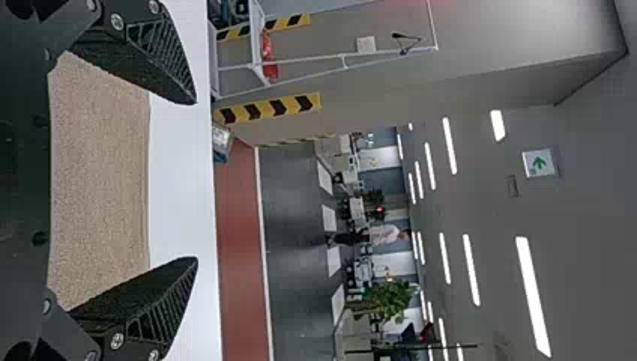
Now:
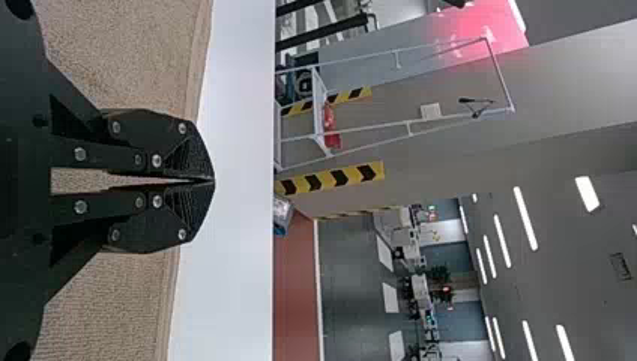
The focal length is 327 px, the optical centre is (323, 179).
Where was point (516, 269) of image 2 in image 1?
[439, 191]
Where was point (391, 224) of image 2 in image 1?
[331, 151]
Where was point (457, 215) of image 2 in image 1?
[394, 143]
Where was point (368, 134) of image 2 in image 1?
[306, 65]
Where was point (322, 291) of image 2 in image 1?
[264, 214]
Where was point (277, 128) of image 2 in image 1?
[213, 53]
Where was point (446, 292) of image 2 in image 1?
[380, 212]
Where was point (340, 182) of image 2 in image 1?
[279, 112]
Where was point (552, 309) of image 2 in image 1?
[461, 221]
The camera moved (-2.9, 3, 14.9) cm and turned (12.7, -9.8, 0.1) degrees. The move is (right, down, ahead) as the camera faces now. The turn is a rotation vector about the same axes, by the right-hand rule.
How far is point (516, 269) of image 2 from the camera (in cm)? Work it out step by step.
In image 1: (439, 191)
Lens distortion: small
With the camera's turn undone = (439, 191) rotated by (-12.7, 9.8, -0.1) degrees = (513, 269)
Disparity in x = 513 − 516 = -3 px, too small to triangulate
Estimated depth ≈ 690.7 cm
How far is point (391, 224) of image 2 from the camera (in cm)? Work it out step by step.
In image 1: (331, 151)
Lens distortion: small
With the camera's turn undone = (331, 151) rotated by (-12.7, 9.8, -0.1) degrees = (388, 224)
Disparity in x = 388 − 391 = -3 px, too small to triangulate
Estimated depth ≈ 713.5 cm
